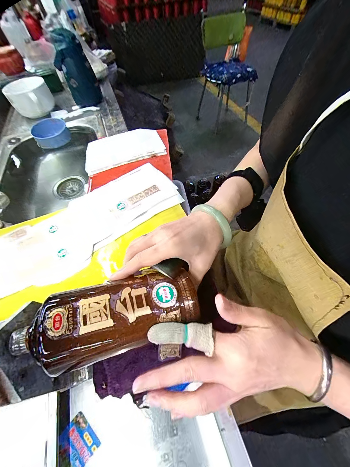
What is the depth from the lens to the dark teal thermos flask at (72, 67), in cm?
67.8
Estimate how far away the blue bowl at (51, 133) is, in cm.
62.2
